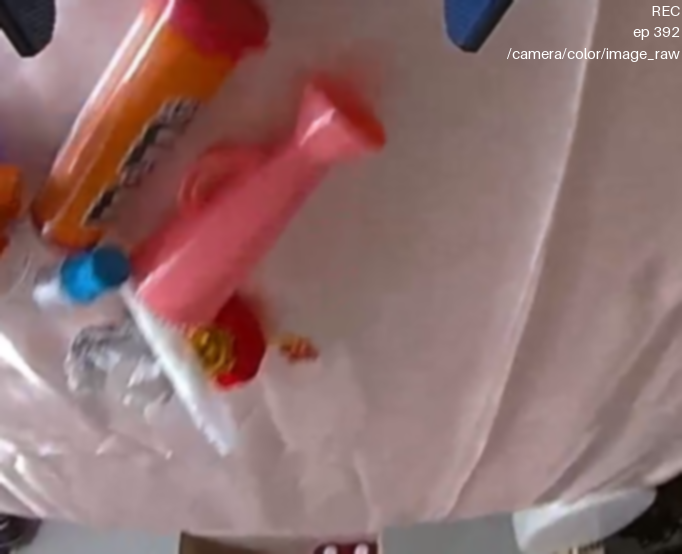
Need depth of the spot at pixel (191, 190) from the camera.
0.165 meters
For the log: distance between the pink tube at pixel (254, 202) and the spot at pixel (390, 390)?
0.153 meters
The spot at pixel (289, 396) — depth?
0.286 meters
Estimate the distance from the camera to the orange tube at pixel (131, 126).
0.136 meters
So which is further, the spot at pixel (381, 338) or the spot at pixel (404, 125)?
the spot at pixel (381, 338)
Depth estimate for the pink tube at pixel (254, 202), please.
0.163 meters
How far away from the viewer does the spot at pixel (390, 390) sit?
0.286 meters
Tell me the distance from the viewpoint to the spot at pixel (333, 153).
0.152 meters
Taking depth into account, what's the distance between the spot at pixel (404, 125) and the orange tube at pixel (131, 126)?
0.082 meters
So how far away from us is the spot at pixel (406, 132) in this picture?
0.175 meters
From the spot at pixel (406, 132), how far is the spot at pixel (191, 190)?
0.068 meters
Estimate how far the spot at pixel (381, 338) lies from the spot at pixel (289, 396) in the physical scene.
0.064 meters
